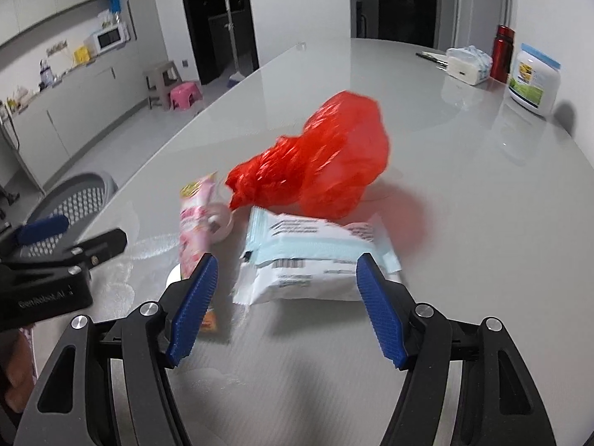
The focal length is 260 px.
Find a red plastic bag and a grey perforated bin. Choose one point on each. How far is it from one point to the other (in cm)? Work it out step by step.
Red plastic bag: pixel (323, 168), depth ≈ 16.0 cm
Grey perforated bin: pixel (81, 196), depth ≈ 38.8 cm
Difference across the image ≈ 43.3 cm
Depth difference = 38.8 − 16.0 = 22.8 cm
Straight-line distance = √(difference across the image² + depth difference²) = √(43.3² + 22.8²) = 48.9 cm
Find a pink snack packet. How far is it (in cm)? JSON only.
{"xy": [196, 194], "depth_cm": 19.9}
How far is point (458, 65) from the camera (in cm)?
46.2
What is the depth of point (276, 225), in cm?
17.2
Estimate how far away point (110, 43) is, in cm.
176.0
